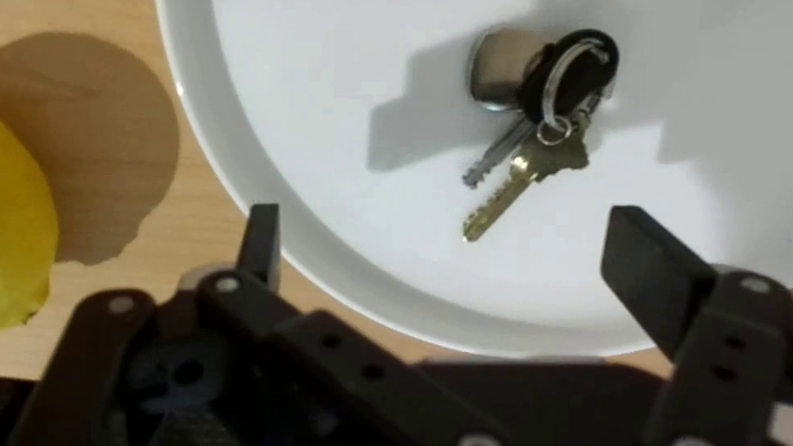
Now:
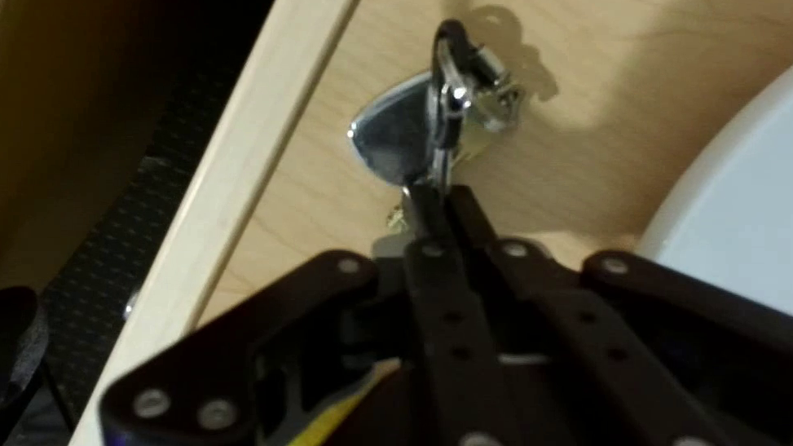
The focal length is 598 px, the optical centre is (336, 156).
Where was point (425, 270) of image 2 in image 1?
on the gripper
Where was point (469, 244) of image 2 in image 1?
on the gripper
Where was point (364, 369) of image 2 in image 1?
on the gripper
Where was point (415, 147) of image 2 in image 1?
moved
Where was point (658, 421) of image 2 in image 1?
on the gripper
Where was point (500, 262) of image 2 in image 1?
on the gripper
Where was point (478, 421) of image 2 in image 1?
on the gripper
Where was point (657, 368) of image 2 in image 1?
on the gripper
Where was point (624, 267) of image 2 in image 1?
on the gripper
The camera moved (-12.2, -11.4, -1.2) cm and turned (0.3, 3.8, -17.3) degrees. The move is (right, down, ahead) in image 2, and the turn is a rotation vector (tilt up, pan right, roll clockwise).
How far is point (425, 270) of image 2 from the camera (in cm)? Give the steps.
Match in image 1: it moves with the camera, so can't triangulate
Estimated depth ≈ 11.7 cm
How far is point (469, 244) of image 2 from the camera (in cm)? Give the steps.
Match in image 1: it moves with the camera, so can't triangulate
Estimated depth ≈ 13.9 cm
